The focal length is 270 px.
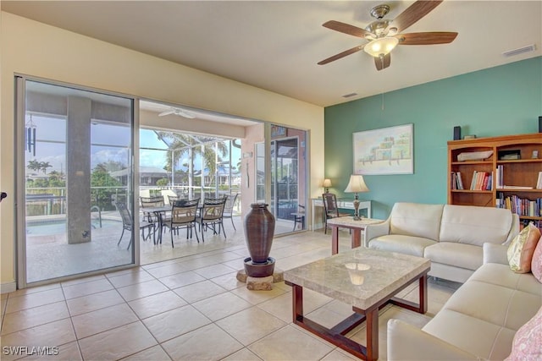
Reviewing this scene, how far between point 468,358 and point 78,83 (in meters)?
4.11

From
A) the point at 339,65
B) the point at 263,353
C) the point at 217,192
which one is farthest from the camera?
the point at 217,192

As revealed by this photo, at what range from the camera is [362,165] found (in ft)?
18.7

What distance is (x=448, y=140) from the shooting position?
4.49 meters

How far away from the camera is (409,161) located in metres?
5.01

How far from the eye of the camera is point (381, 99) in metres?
5.40

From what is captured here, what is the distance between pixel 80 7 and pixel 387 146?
509cm

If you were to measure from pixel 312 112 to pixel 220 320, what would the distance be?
16.4 feet

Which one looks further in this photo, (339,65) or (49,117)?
(339,65)

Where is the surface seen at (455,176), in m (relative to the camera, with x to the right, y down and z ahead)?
(2.98, -0.07, 4.32)

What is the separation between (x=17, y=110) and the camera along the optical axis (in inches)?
111

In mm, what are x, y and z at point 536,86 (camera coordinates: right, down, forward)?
(3735, -1323, 3752)

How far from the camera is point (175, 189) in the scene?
8688mm

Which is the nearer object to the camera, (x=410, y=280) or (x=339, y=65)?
(x=410, y=280)

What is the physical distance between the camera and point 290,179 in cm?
638

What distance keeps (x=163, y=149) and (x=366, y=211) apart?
6.39 m

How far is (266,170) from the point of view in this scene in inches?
212

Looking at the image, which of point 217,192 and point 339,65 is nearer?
point 339,65

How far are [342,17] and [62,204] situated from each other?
384 cm

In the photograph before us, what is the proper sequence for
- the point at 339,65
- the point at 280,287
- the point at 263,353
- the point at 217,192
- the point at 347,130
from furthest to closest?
the point at 217,192
the point at 347,130
the point at 339,65
the point at 280,287
the point at 263,353

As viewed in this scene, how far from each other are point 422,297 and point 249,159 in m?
5.89

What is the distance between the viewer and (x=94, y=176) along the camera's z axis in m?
3.38

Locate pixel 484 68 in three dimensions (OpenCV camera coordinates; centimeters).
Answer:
(330, -174, 412)
